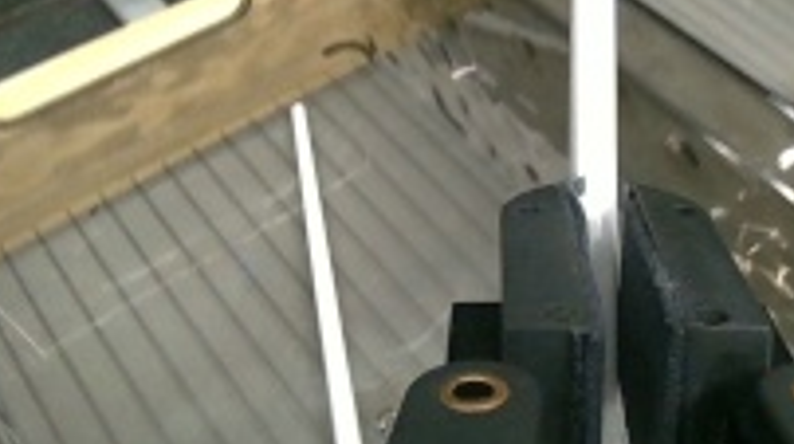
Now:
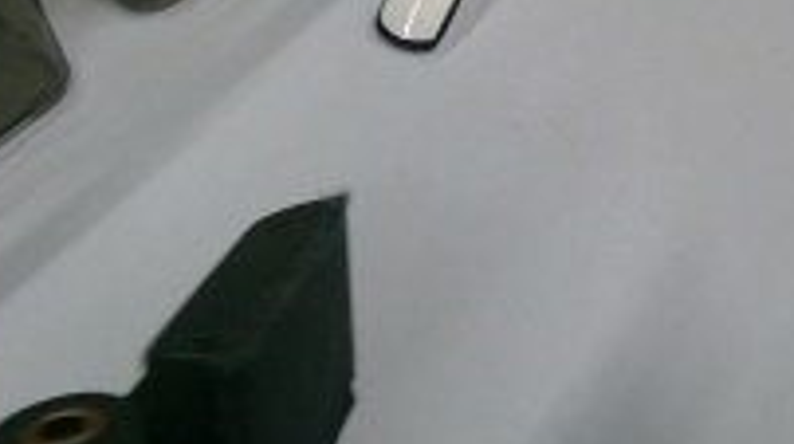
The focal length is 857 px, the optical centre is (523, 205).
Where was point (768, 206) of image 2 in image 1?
out of view
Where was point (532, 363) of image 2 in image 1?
out of view
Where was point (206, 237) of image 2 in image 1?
out of view
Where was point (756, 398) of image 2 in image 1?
out of view
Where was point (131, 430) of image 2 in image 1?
on the gripper
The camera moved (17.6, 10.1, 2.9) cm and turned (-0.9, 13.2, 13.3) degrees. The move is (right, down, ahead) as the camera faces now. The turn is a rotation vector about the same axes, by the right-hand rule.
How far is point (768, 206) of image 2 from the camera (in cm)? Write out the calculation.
In image 1: out of view, so can't triangulate
Depth: about 18.7 cm
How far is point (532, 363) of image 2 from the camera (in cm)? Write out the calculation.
In image 1: out of view, so can't triangulate
Depth: about 16.0 cm
